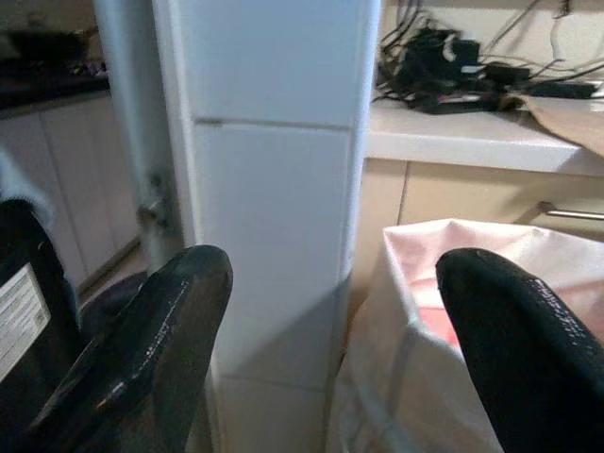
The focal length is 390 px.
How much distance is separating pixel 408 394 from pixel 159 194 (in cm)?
24.1

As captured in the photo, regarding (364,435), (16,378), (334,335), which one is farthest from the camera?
(334,335)

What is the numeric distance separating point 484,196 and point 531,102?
21.1 centimetres

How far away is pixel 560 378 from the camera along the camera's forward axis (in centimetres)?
6.0

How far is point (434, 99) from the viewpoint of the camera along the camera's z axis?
64.0 cm

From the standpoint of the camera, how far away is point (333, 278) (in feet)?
1.124

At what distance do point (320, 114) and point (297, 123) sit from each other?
1.8cm

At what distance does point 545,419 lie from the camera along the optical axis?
64 mm

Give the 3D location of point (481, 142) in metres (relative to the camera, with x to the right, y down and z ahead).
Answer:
(0.227, -0.115, 0.494)

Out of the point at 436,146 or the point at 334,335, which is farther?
the point at 436,146

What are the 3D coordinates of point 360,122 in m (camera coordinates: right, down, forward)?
(0.038, -0.078, 0.274)

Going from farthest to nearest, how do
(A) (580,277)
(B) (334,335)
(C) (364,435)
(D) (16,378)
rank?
(A) (580,277)
(B) (334,335)
(C) (364,435)
(D) (16,378)

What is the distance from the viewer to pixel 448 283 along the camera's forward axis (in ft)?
0.320

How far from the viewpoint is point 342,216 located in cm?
31.1

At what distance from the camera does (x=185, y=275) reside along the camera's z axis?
0.251ft

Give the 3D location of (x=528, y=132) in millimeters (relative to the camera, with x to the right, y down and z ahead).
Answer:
(314, -140, 538)

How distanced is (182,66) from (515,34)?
0.877m

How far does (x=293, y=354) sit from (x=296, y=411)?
86 mm

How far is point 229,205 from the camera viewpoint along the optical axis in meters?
0.316

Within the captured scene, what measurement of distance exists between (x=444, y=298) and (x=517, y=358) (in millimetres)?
31

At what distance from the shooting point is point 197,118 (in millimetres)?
283

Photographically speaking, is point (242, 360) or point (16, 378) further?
point (242, 360)

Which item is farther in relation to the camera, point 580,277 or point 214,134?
point 580,277
